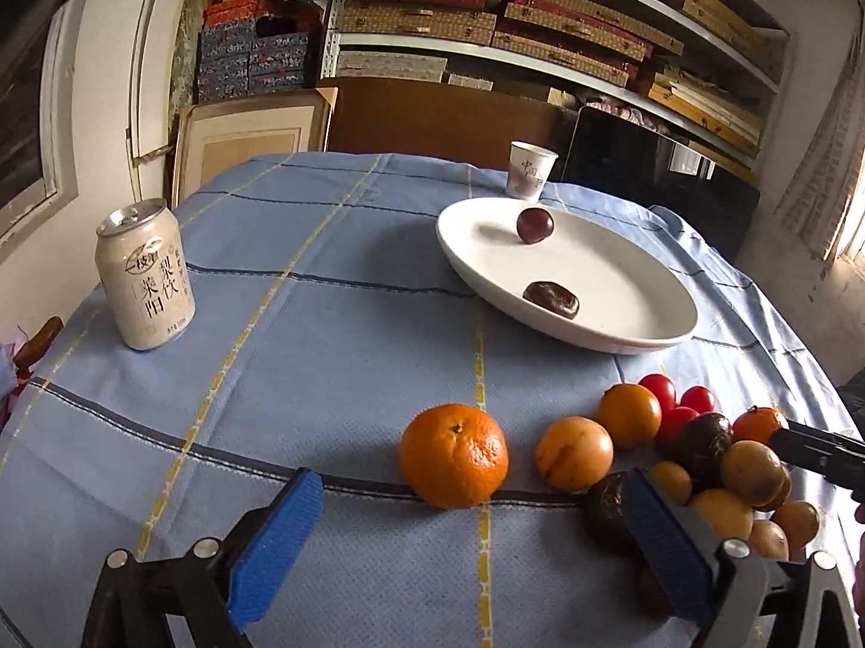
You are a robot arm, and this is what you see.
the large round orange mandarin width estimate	46 mm.
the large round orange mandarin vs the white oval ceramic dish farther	The white oval ceramic dish.
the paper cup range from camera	475 mm.
